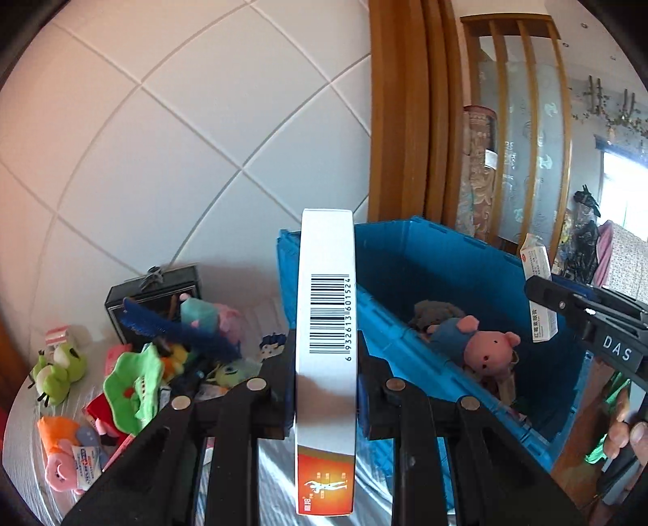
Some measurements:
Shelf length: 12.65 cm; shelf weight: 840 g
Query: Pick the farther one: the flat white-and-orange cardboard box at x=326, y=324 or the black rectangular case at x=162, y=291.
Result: black rectangular case
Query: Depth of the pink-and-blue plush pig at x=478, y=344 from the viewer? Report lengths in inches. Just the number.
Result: 13.6
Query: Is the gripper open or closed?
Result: The gripper is partly open, with its jaws on either side of a box.
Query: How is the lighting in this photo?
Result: The scene is lit well enough to see clearly, with a bright window on the right.
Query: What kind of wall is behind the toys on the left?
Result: A white wall with diagonal lines
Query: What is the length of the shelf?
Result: 12.65 cm
